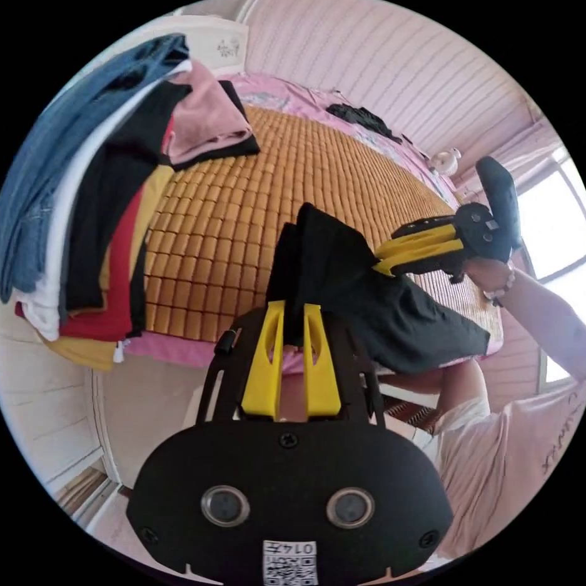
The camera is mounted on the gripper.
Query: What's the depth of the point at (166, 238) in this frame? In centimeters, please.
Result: It's roughly 25.2 centimeters from the lens.
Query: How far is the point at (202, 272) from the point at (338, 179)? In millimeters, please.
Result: 440 millimeters or so.
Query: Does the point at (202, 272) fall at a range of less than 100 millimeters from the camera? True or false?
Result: false
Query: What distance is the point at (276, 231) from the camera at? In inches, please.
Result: It's about 12.6 inches away.
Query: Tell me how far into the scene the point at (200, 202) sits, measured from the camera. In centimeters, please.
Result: It's about 29.0 centimeters away.
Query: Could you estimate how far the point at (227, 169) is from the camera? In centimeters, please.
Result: About 33.3 centimeters.
